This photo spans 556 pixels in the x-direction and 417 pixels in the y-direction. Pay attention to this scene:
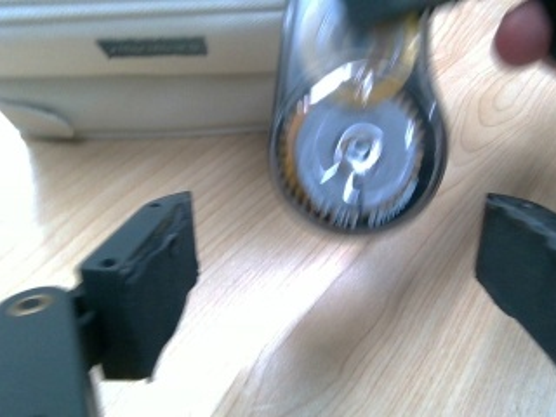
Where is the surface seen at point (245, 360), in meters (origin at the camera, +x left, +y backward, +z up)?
(0.011, -0.134, -0.054)

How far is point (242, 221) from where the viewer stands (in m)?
0.176

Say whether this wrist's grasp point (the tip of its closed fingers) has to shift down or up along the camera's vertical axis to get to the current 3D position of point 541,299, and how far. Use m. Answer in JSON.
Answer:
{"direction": "down", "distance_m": 0.017}

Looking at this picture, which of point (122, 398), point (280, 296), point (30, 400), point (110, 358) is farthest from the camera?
point (280, 296)

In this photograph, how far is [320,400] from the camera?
0.124 meters

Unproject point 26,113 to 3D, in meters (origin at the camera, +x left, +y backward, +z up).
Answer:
(0.129, -0.200, 0.049)

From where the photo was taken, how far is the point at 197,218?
17.9 cm

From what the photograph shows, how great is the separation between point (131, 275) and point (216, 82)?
140 mm

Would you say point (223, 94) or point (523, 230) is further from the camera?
point (223, 94)

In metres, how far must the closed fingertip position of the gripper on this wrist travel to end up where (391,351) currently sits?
0.060

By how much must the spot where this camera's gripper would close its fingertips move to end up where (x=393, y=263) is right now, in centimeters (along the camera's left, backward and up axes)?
(-3.3, -4.7, -2.1)

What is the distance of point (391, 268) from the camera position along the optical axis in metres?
0.156

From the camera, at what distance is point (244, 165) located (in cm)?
20.1

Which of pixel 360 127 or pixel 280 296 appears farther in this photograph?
pixel 280 296

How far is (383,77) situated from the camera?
0.096 meters

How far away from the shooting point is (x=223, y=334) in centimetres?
14.0

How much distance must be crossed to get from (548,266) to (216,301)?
11.3 cm

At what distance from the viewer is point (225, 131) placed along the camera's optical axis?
215mm

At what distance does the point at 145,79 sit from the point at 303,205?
11.7 cm

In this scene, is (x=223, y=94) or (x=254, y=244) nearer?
(x=254, y=244)

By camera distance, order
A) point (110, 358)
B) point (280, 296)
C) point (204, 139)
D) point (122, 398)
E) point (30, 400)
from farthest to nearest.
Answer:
point (204, 139)
point (280, 296)
point (122, 398)
point (110, 358)
point (30, 400)

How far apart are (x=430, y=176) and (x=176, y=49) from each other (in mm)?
118

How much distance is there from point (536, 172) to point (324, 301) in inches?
5.43

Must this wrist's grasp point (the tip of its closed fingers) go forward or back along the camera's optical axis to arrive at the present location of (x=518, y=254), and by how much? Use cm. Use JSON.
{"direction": "back", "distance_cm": 3.0}

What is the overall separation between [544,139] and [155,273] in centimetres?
22.9

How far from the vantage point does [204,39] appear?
6.18 inches

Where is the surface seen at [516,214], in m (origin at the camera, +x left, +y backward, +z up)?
(-0.054, -0.081, -0.001)
